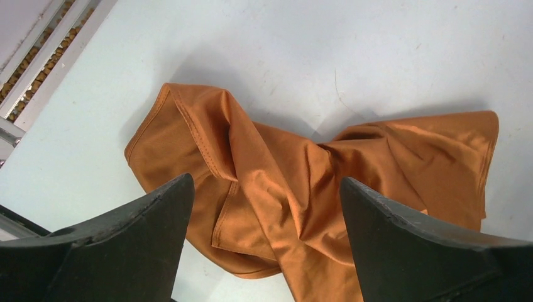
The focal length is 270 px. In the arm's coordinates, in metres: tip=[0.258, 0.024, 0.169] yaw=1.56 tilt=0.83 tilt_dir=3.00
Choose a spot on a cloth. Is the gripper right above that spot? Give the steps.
Cloth: at (267, 229)
Where the gripper would land: (250, 163)
Offset right in the picture ≈ 0.022 m
Offset up in the picture ≈ -0.080 m
Picture right, in the arm's axes = (cos(yaw), sin(yaw)) = (cos(1.56), sin(1.56)) = (0.011, 1.000)
Picture up, in the arm's axes = (-sin(yaw), cos(yaw)) = (-1.000, 0.011)
Move = offset right × picture right + offset up × picture up = 0.022 × (0.011, 1.000) + (-0.080) × (-1.000, 0.011) = (0.080, 0.021) m
New position = tip + move = (0.258, 0.024) + (0.080, 0.021) = (0.338, 0.045) m
Length of the move = √(0.080² + 0.021²) = 0.083 m
Lined up (within 0.02 m)? 0.083 ≥ 0.02, so no
